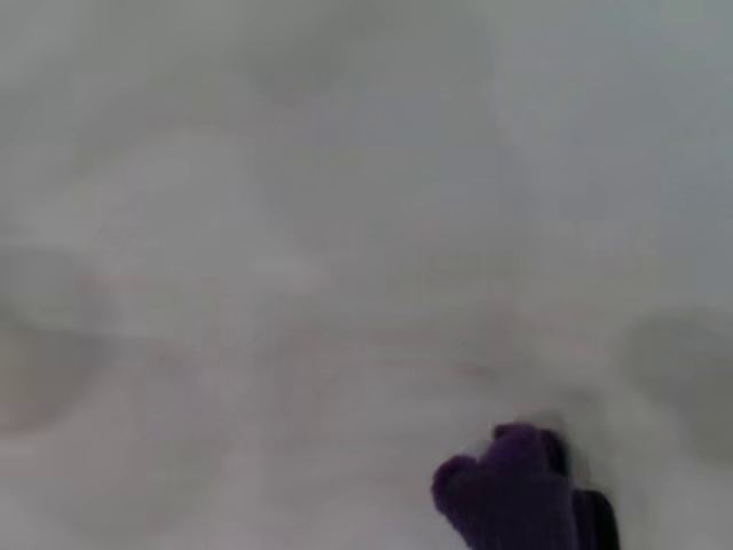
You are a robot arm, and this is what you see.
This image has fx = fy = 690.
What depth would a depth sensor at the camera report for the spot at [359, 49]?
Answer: 0.290m
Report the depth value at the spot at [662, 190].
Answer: 0.234m
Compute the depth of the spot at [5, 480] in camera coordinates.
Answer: 0.345m
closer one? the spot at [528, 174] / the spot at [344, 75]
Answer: The spot at [528, 174]
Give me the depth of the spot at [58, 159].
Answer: 0.367m
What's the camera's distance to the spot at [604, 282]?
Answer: 0.234m
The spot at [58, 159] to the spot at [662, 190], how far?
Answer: 0.295m
